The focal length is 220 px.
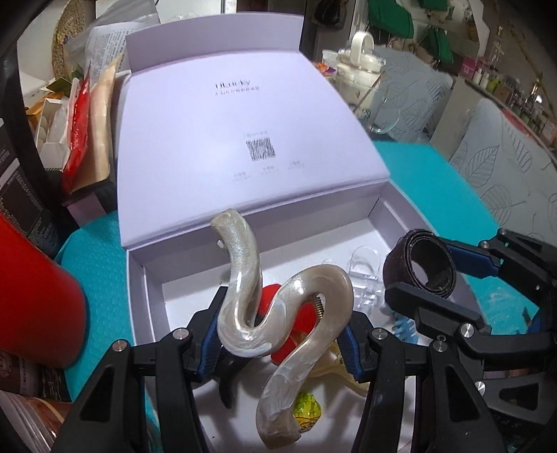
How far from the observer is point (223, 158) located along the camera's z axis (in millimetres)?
144

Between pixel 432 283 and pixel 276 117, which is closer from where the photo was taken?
pixel 432 283

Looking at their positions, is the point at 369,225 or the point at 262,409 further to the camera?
the point at 369,225

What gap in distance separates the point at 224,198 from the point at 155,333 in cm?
9.9

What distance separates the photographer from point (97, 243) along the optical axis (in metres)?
0.163

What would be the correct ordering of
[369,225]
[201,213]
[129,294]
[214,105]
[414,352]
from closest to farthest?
[414,352], [129,294], [201,213], [214,105], [369,225]

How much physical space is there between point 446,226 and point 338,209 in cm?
17.4

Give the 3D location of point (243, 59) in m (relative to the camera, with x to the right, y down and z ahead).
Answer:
(-0.040, -0.194, 0.194)

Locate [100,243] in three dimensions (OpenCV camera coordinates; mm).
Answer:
(-180, 15, 164)

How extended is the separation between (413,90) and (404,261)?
2.134 feet

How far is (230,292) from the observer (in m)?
0.090

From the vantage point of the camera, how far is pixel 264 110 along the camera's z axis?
0.549 feet

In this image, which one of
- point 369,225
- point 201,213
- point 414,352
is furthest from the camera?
point 369,225

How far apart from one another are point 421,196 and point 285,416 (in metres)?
0.290

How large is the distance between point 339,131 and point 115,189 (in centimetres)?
22.7

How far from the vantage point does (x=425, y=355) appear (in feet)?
0.194

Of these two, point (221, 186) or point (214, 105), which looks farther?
point (214, 105)

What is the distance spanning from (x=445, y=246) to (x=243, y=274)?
11.3 centimetres

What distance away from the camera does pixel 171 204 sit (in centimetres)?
12.7

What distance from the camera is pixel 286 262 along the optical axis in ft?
0.585

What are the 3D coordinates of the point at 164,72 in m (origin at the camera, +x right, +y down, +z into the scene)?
(-0.124, -0.170, 0.168)

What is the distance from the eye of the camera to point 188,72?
0.172m

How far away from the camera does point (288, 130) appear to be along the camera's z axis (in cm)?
16.4
